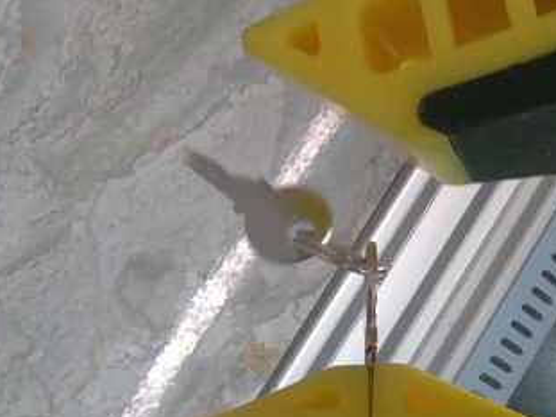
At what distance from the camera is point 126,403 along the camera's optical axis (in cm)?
32.7

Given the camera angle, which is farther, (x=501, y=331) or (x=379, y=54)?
(x=501, y=331)

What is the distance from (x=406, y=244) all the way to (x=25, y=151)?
181 mm

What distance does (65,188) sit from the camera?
0.300 metres

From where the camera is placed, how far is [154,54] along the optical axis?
0.299 meters

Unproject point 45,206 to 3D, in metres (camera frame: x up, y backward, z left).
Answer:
(0.001, -0.299, 0.094)

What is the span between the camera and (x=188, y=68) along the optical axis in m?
0.304

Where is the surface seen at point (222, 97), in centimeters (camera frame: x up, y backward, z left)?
(4.9, -31.1, 2.4)

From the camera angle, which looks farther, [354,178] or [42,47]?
[354,178]

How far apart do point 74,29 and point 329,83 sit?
22.2 centimetres

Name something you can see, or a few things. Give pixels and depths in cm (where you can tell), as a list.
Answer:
- slotted metal rail (530, 285): 38.2 cm
- thin metal key (369, 321)

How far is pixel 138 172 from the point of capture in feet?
1.008

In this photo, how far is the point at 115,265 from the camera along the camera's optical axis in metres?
0.313

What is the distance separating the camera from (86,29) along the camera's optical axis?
0.949 feet

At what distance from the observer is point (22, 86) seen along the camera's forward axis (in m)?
0.287

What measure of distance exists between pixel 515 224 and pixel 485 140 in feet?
0.996

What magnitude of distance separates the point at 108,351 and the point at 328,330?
0.334ft

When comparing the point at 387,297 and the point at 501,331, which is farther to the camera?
the point at 501,331
